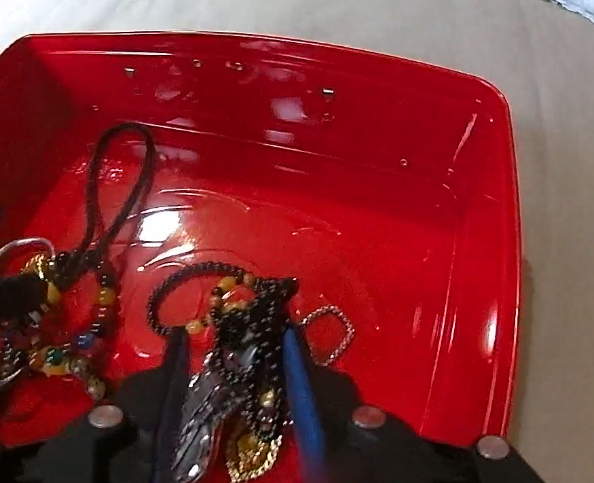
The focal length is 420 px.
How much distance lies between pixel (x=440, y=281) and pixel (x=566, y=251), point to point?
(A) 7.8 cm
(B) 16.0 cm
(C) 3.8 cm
(A)

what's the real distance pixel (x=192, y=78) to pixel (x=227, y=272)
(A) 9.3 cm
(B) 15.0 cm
(A)

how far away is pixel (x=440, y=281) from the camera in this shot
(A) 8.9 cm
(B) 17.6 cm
(B)

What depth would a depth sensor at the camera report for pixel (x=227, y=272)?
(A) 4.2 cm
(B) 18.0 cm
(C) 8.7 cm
(B)

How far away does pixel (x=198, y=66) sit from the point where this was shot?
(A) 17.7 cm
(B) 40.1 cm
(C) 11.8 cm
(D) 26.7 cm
(A)

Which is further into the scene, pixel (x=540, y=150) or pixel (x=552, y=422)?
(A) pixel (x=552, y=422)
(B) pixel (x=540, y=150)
(B)

